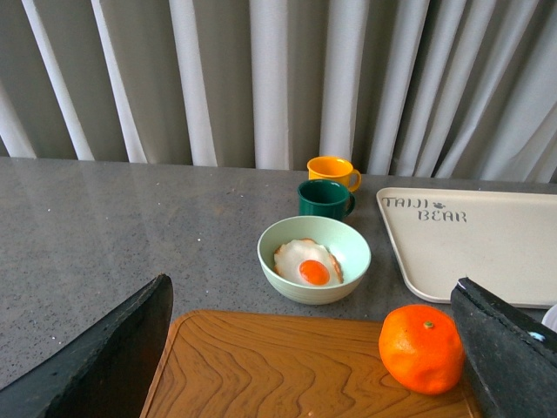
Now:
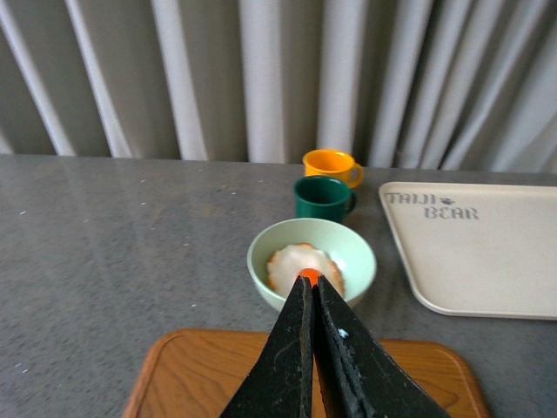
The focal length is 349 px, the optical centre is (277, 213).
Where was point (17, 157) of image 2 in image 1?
[41, 160]
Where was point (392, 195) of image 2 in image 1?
[389, 199]
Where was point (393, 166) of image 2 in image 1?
[390, 174]
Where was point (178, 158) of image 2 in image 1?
[191, 164]
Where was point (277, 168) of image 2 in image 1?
[282, 174]
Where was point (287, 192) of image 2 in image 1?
[291, 195]
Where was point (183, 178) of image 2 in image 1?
[195, 181]
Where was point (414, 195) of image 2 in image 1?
[409, 199]
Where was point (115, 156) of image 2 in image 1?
[132, 161]
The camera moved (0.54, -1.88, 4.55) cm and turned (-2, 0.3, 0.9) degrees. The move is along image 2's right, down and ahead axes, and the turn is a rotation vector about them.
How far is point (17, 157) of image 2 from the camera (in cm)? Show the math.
Same point in image 1: (41, 160)
Lens distortion: small
Without the rotation = (41, 160) rotated by (2, -0.3, -0.9) degrees = (36, 151)
Disparity in x = 36 - 17 = 19 px
Pixels from centre = 36 - 277 = -241 px
Depth = (focal length * move right - pixels from centre * move ahead) / disparity = (349 * 0.54 - (-241) * 4.55) / 19 = (188.46 - (-1096.55)) / 19 = 1285.01 / 19 = 67.6 cm
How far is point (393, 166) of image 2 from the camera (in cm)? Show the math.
Same point in image 1: (390, 174)
Lens distortion: small
Without the rotation = (390, 174) rotated by (2, -0.3, -0.9) degrees = (388, 160)
Disparity in y = 160 - 166 = -6 px, too small to triangulate
Depth by eye ≈ 66.0 cm
